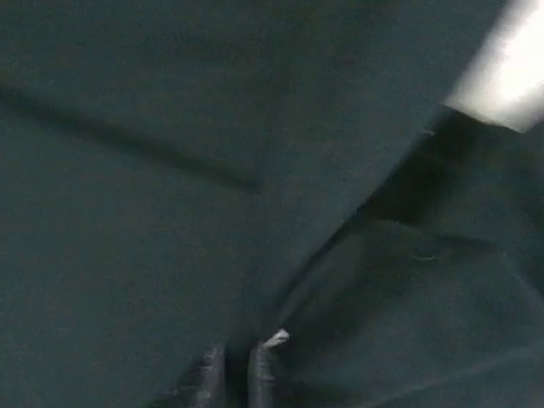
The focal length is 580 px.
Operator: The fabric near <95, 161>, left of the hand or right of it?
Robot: left
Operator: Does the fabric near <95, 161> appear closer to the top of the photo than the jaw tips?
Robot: yes
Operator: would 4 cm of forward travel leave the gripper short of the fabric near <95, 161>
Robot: yes
